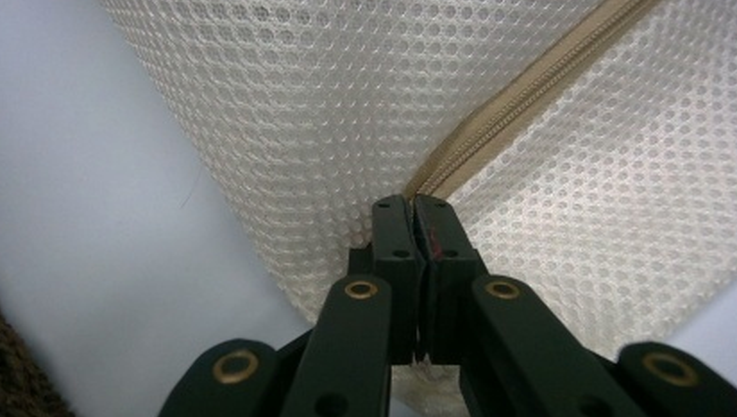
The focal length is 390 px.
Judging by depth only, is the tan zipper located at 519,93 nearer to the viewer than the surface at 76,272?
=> Yes
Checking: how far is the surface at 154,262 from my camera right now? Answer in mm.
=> 118 millimetres
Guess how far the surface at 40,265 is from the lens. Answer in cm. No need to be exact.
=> 12 centimetres
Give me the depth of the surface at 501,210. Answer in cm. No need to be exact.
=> 10 centimetres
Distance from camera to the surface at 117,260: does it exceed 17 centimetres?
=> No
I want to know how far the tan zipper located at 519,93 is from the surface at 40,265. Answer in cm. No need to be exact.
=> 15 centimetres
